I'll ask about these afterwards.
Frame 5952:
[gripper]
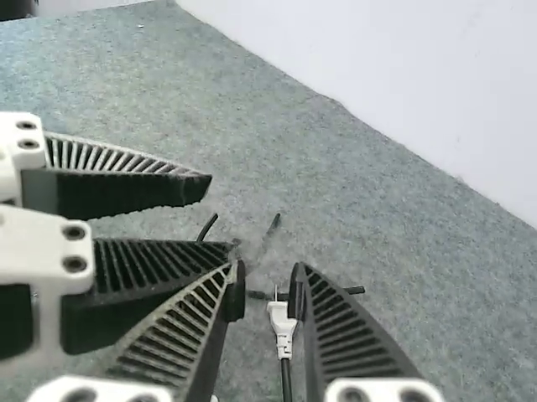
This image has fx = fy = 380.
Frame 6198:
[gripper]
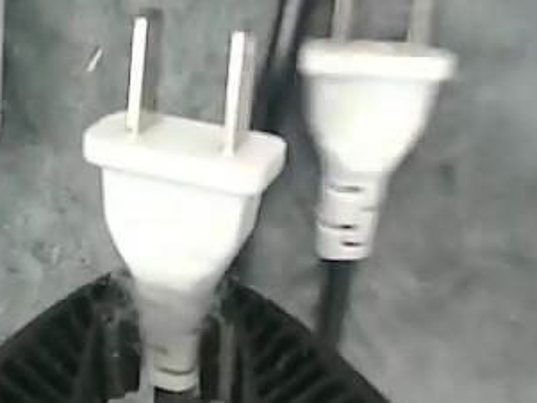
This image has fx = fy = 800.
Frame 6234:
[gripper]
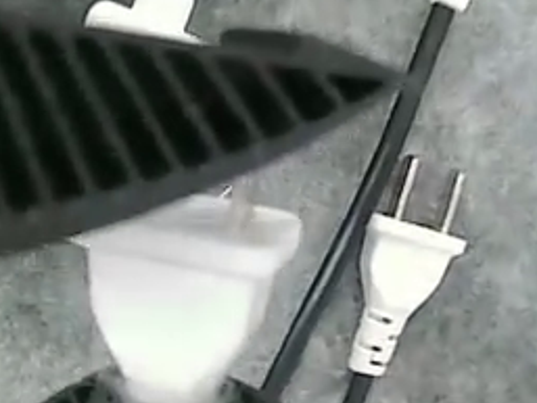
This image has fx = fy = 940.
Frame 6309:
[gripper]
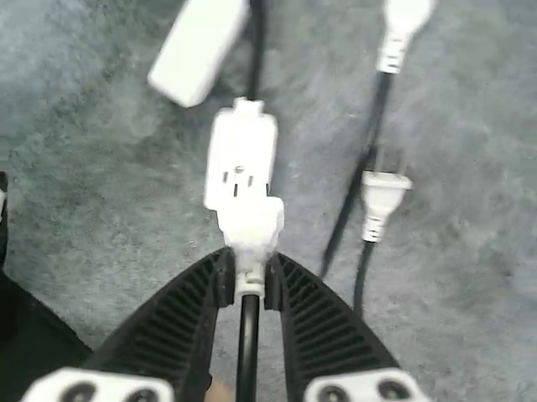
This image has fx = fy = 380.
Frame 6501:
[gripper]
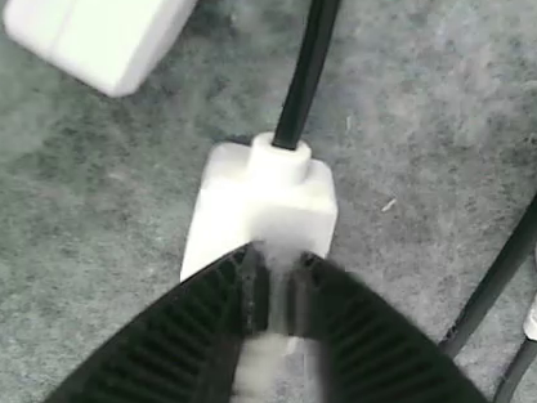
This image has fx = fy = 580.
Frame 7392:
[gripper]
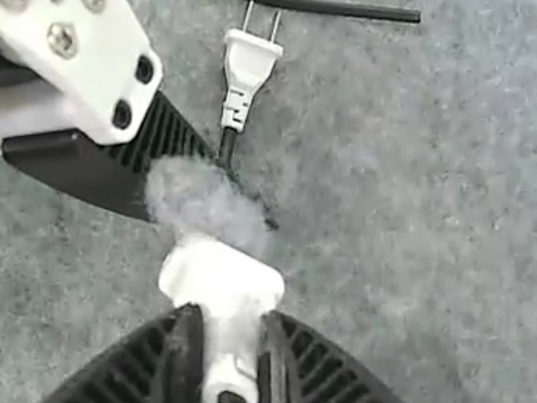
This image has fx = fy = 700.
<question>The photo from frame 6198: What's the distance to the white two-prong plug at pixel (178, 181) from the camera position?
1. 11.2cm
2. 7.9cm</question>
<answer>1. 11.2cm</answer>
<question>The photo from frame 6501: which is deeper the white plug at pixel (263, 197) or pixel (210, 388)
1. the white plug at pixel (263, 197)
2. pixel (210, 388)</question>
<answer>1. the white plug at pixel (263, 197)</answer>
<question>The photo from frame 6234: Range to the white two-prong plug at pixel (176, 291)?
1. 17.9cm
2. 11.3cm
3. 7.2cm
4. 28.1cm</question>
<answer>2. 11.3cm</answer>
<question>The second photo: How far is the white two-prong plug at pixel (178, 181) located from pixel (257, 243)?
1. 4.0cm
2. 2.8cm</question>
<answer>1. 4.0cm</answer>
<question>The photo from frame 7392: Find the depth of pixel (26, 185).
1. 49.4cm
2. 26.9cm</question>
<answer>2. 26.9cm</answer>
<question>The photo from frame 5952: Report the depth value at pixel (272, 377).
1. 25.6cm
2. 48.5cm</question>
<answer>1. 25.6cm</answer>
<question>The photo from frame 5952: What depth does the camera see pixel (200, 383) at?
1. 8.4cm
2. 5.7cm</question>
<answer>1. 8.4cm</answer>
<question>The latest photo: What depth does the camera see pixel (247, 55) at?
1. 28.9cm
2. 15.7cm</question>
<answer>1. 28.9cm</answer>
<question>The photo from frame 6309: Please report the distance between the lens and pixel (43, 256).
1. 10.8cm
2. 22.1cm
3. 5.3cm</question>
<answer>2. 22.1cm</answer>
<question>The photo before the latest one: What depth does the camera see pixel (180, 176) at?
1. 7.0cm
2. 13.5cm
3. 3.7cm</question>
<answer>2. 13.5cm</answer>
